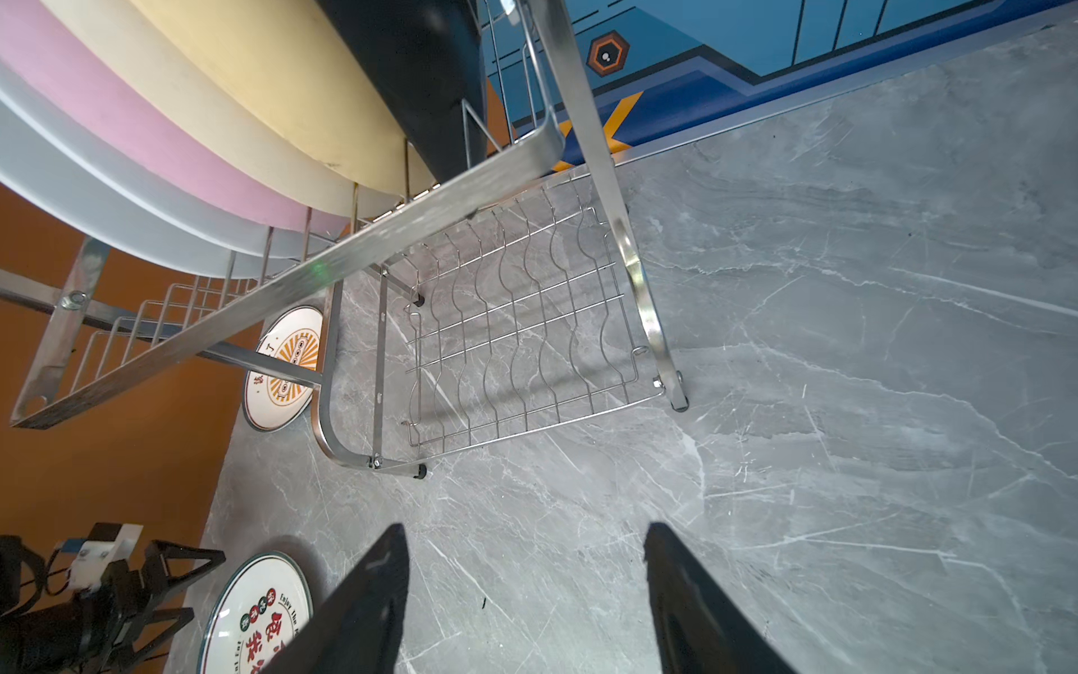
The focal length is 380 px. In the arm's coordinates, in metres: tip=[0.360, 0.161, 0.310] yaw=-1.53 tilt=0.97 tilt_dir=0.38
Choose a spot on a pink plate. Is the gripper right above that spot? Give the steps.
Pink plate: pixel (121, 118)
Spot straight below the gripper: (666, 518)
Gap right in the picture ~ -0.084 m
Gap up in the picture ~ 0.099 m
Picture right, in the arm's axes = (cos(yaw), sin(yaw)) = (cos(-1.53), sin(-1.53)) = (0.041, -0.999)
Picture up, in the arm's axes = (-sin(yaw), cos(yaw)) = (0.999, 0.041)
Move = gap right * picture right + gap up * picture up = -0.084 * (0.041, -0.999) + 0.099 * (0.999, 0.041) = (0.095, 0.088) m
Goal = tip + move = (0.360, 0.161) + (0.095, 0.088) = (0.455, 0.249) m
Distance to move = sqrt(0.095**2 + 0.088**2) = 0.129 m
Lined up (within 0.02 m)? 0.129 >= 0.02, so no
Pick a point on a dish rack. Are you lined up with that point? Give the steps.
Dish rack: pixel (511, 270)
Spot straight below the gripper: (666, 518)
Gap right in the picture ~ -0.159 m
Gap up in the picture ~ 0.285 m
Picture right, in the arm's axes = (cos(yaw), sin(yaw)) = (cos(-1.53), sin(-1.53)) = (0.041, -0.999)
Picture up, in the arm's axes = (-sin(yaw), cos(yaw)) = (0.999, 0.041)
Move = gap right * picture right + gap up * picture up = -0.159 * (0.041, -0.999) + 0.285 * (0.999, 0.041) = (0.278, 0.171) m
Goal = tip + move = (0.360, 0.161) + (0.278, 0.171) = (0.638, 0.332) m
Distance to move = sqrt(0.278**2 + 0.171**2) = 0.326 m
Lined up (within 0.02 m)? 0.326 >= 0.02, so no
